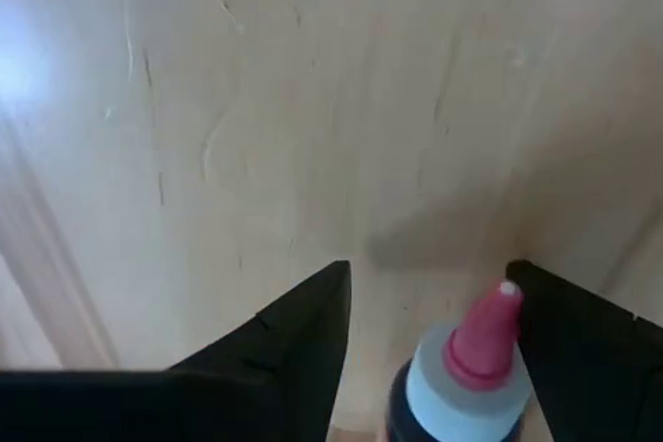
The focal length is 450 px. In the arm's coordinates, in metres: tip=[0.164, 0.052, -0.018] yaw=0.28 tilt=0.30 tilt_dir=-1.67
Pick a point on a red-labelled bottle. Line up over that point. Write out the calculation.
Red-labelled bottle: pixel (480, 386)
Spot straight below the gripper: (435, 276)
Gap right in the picture ≈ 0.012 m
Gap up in the picture ≈ -0.010 m
Picture right, in the arm's axes = (cos(yaw), sin(yaw)) = (cos(0.28), sin(0.28)) = (0.961, 0.276)
Picture up, in the arm's axes = (-sin(yaw), cos(yaw)) = (-0.276, 0.961)
Move = gap right × picture right + gap up × picture up = 0.012 × (0.961, 0.276) + (-0.010) × (-0.276, 0.961) = (0.014, -0.006) m
Goal = tip + move = (0.164, 0.052) + (0.014, -0.006) = (0.178, 0.046) m
Distance to move = √(0.014² + (-0.006)²) = 0.015 m
Lined up to begin with (within 0.02 m)? 0.015 < 0.02, so yes
